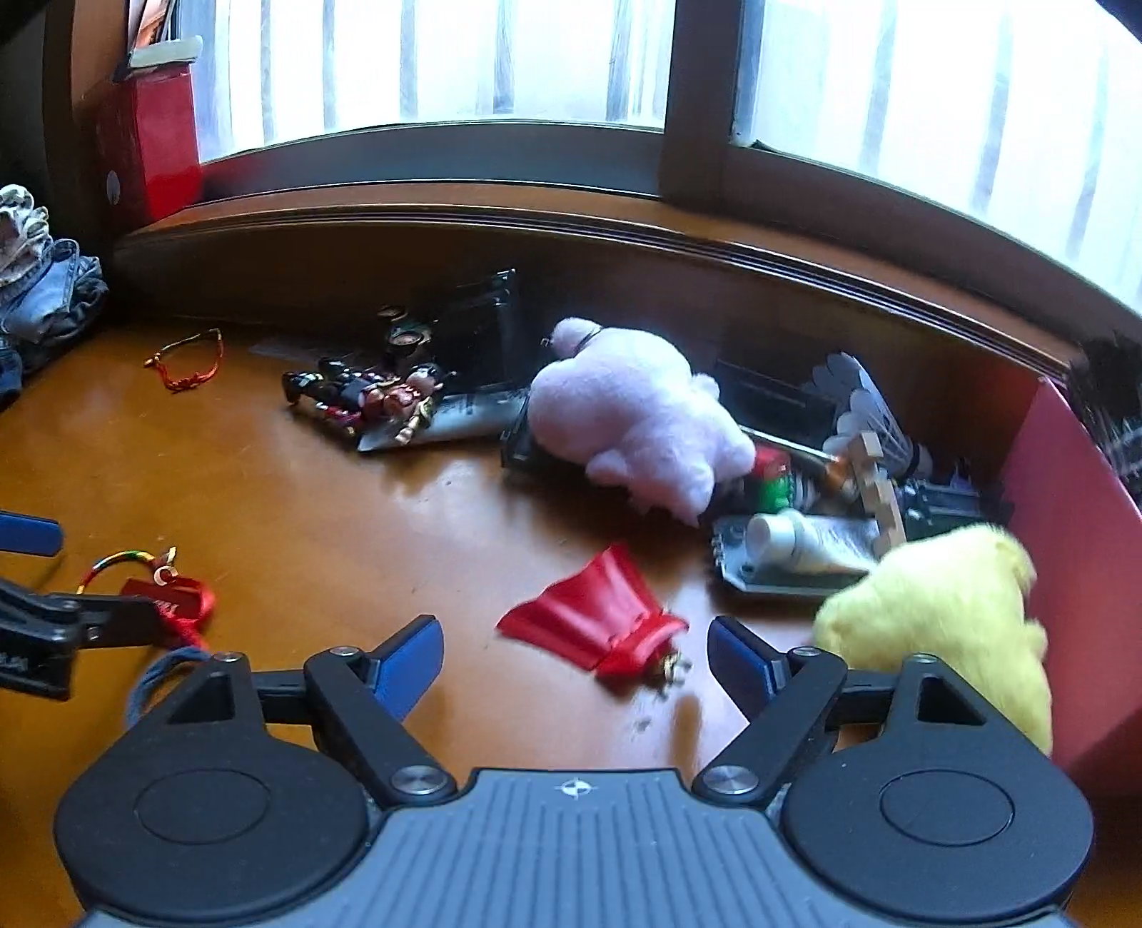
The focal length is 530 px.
To help someone find the pink plush toy, should I tell them to look left of the yellow plush in the image?
A: yes
B: no
Answer: A
If this photo were rotated 90 degrees counterclockwise, would the pink plush toy be above or below the yellow plush?
A: below
B: above
Answer: A
Reading the image line by line, starting at the top like a page of text, which of the yellow plush or the pink plush toy comes later?
A: the yellow plush
B: the pink plush toy
Answer: A
Someone says the pink plush toy is nearer to the camera than the yellow plush. Are they right?
A: no
B: yes
Answer: A
After applying np.flipud to the image, which would appear higher, the pink plush toy or the yellow plush?
A: the pink plush toy
B: the yellow plush
Answer: B
